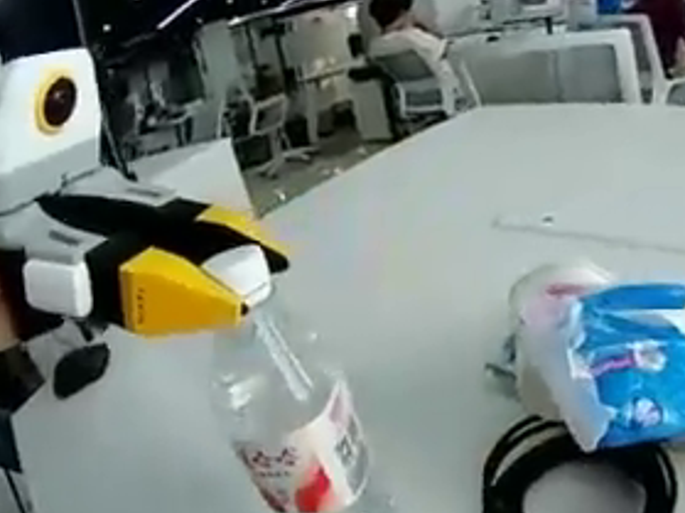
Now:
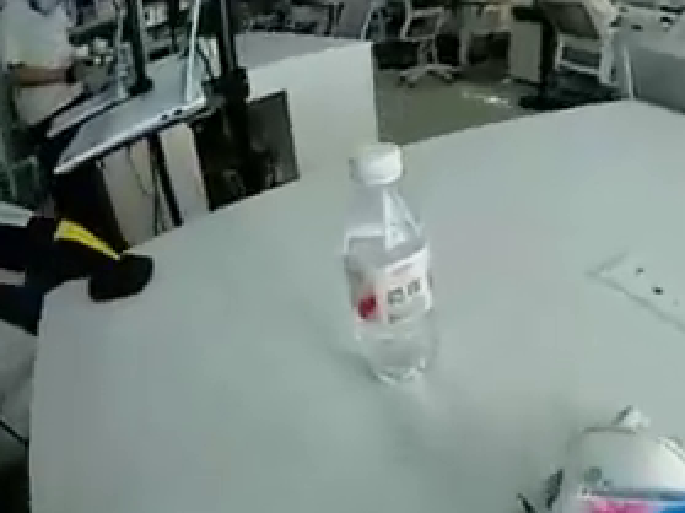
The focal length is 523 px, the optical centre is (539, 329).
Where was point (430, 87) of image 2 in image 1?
[292, 172]
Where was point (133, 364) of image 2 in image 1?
[118, 419]
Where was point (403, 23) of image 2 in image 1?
[250, 119]
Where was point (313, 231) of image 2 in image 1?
hidden
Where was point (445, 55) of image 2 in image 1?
[297, 138]
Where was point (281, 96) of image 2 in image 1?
hidden
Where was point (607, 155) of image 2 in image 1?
[473, 150]
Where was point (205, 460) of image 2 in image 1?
[209, 454]
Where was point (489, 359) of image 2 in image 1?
[426, 302]
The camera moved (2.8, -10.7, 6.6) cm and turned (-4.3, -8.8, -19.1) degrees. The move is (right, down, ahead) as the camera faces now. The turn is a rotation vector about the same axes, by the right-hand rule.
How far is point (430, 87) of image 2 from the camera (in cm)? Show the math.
Match in image 1: (292, 172)
Lens distortion: too large to triangulate
Estimated depth ≈ 397.5 cm
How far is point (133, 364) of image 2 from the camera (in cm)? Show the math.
Match in image 1: (118, 419)
Lens distortion: too large to triangulate
Estimated depth ≈ 38.6 cm
